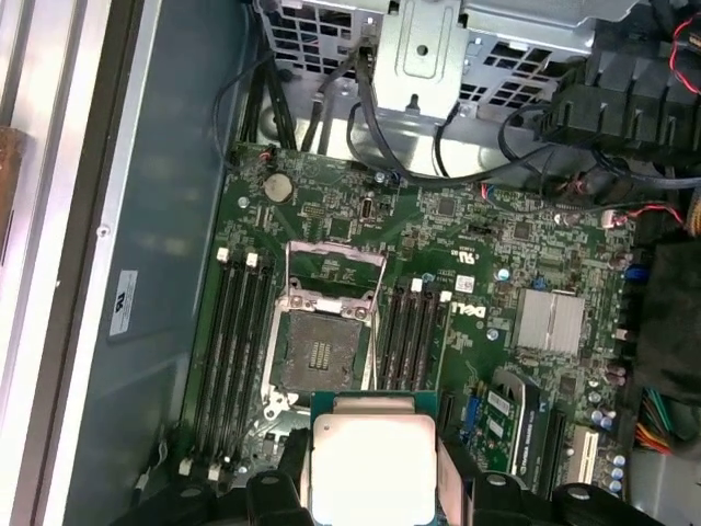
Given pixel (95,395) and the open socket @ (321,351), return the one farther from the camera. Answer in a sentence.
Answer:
The open socket @ (321,351) is further.
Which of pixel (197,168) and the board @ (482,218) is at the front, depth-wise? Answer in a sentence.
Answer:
It's pixel (197,168).
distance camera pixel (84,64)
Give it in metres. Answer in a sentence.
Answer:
Pixel (84,64) sits about 0.338 meters away.
